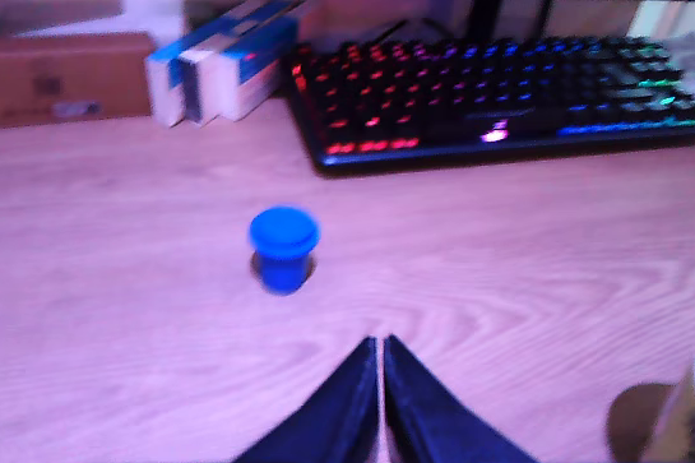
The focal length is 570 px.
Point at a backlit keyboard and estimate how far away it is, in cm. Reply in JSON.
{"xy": [393, 101], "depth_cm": 41.2}
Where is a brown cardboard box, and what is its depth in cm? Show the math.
Pixel: (15, 80)
Edges: (46, 37), (50, 122)
Size in the image = sqrt((50 - 46)**2 + (122 - 37)**2) = 85 px
Actual size ~ 5.8 cm
Depth = focal length * actual size / size in the image = 570 * 5.8 / 85 = 38.9 cm
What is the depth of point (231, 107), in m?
0.43
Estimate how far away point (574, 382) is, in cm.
29.4
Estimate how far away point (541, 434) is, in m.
0.27
